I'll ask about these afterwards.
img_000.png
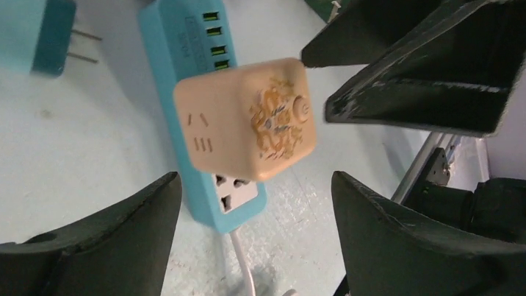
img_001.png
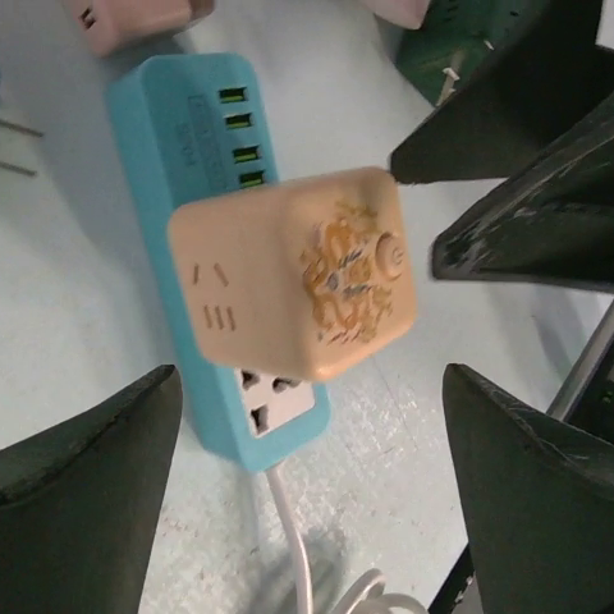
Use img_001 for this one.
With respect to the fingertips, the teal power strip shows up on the left side of the frame.
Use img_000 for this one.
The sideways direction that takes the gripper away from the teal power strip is right.
